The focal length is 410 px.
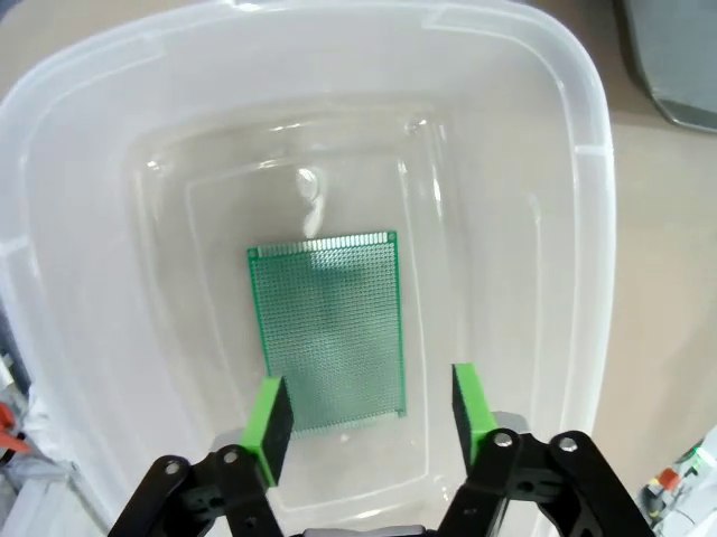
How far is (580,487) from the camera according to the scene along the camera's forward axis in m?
0.077

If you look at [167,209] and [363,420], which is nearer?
[167,209]

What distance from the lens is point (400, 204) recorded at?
0.218m

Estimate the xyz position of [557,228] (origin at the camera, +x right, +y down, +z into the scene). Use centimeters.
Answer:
(8.5, -2.0, 16.0)

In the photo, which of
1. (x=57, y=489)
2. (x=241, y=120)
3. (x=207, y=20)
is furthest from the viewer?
(x=57, y=489)

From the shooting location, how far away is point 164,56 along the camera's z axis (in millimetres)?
103

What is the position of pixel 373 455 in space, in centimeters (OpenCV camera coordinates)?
(1.0, 12.6, 26.3)

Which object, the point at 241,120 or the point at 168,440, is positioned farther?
the point at 168,440

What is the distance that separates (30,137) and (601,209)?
198 mm

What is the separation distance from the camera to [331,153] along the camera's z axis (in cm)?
20.3

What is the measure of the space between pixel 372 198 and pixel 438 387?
13.2 centimetres

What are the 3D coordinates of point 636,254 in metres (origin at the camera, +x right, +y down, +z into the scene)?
(0.228, -0.016, 0.278)

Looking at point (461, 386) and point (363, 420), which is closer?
point (461, 386)

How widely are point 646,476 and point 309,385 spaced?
48.9 cm

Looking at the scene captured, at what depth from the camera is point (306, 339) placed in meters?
0.227

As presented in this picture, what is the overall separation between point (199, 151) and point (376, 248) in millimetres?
107

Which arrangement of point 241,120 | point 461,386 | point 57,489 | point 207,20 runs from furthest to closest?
point 57,489
point 241,120
point 461,386
point 207,20

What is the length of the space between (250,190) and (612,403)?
36.0 cm

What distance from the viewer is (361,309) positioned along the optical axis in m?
0.230

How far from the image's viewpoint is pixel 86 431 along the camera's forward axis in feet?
0.400

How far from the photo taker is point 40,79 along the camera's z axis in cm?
7.9

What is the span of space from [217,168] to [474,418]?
0.536ft

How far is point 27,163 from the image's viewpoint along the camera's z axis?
0.093 m
